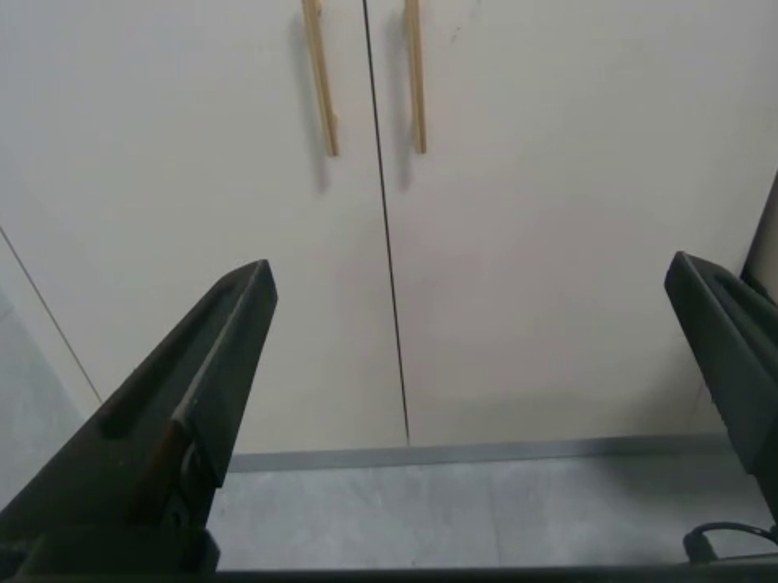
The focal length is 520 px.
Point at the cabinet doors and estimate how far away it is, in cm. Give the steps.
Location: (568, 211)
Endpoints: (389, 222), (757, 222)
Apparent span = 757 − 389 = 368 px
Physical span ≈ 40.4 cm
Depth = focal length × physical span / apparent span = 520 × 40.4 / 368 = 57.1 cm
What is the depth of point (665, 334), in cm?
65.7
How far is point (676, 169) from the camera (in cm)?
52.6
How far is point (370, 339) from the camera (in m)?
0.633
